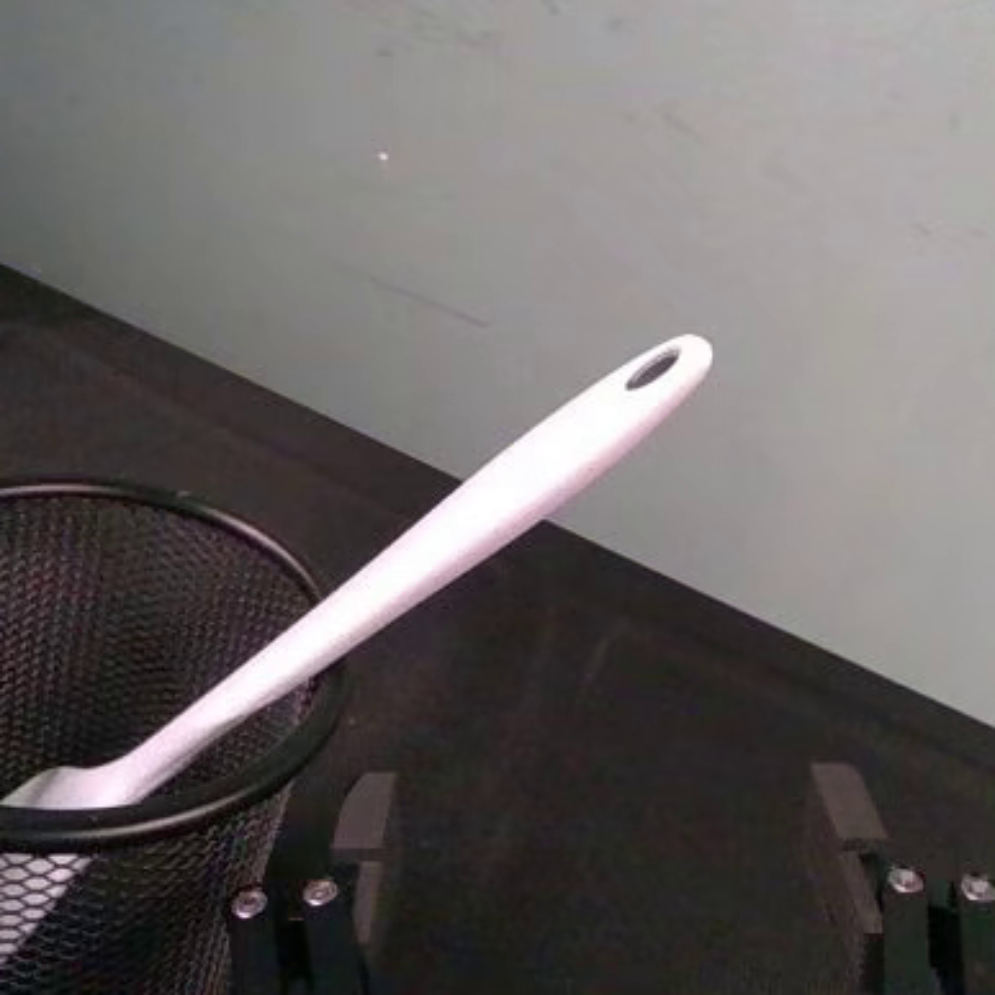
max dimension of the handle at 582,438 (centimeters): 13.2
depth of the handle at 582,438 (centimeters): 16.6
